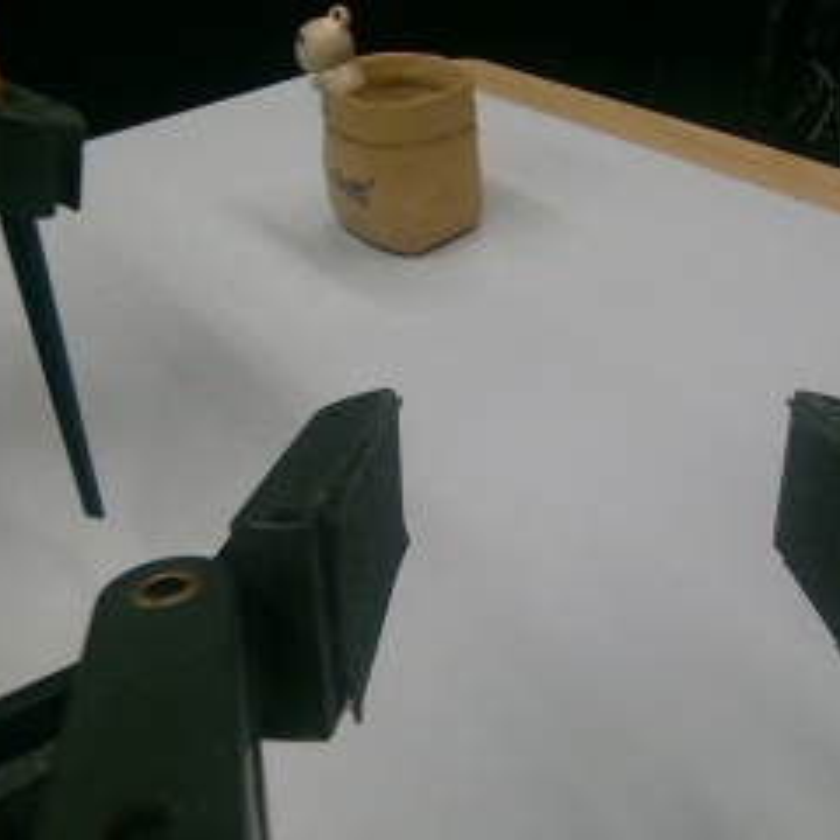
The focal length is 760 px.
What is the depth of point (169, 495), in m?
0.265
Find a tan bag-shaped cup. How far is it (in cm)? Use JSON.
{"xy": [400, 166], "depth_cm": 35.6}
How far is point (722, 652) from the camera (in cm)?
21.3
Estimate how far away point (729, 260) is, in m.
0.376
